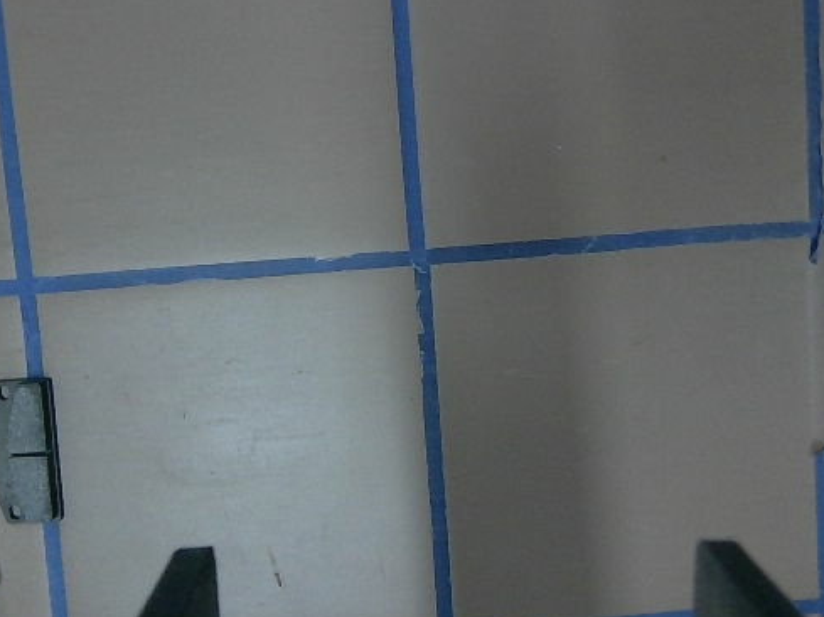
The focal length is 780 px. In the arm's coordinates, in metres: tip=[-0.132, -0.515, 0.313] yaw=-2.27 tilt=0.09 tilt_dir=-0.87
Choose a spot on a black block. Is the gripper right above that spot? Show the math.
Black block: pixel (22, 450)
Where the gripper would land: (407, 359)
Error right in the picture ≈ -0.234 m
Error up in the picture ≈ -0.051 m
Picture right, in the arm's axes = (cos(yaw), sin(yaw)) = (cos(-2.27), sin(-2.27)) = (-0.644, -0.765)
Picture up, in the arm's axes = (-sin(yaw), cos(yaw)) = (0.765, -0.644)
Move = error right * picture right + error up * picture up = -0.234 * (-0.644, -0.765) + (-0.051) * (0.765, -0.644) = (0.112, 0.212) m
New position = tip + move = (-0.132, -0.515) + (0.112, 0.212) = (-0.020, -0.303) m
Distance to move = sqrt(0.112^2 + 0.212^2) = 0.240 m
Lined up (within 0.02 m)? 0.240 >= 0.02, so no
